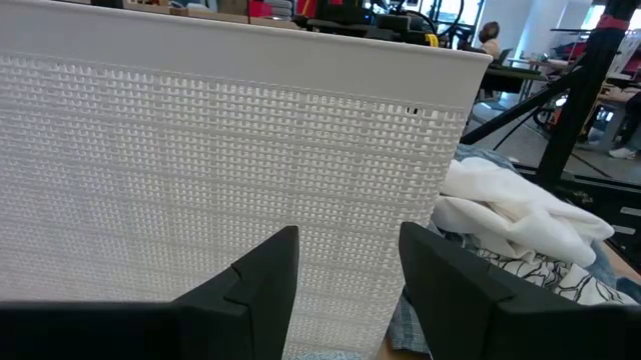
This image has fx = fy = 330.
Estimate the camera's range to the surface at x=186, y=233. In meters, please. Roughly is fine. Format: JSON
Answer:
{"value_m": 0.19}
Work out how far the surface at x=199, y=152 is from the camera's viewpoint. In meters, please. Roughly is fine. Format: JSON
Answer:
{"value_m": 0.16}
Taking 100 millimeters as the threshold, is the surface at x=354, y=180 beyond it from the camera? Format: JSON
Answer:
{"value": true}
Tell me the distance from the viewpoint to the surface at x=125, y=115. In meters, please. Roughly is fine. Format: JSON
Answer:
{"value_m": 0.16}
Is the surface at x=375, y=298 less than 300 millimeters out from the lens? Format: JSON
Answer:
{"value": true}
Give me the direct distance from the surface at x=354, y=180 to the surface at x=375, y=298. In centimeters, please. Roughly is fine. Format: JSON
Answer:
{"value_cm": 9}
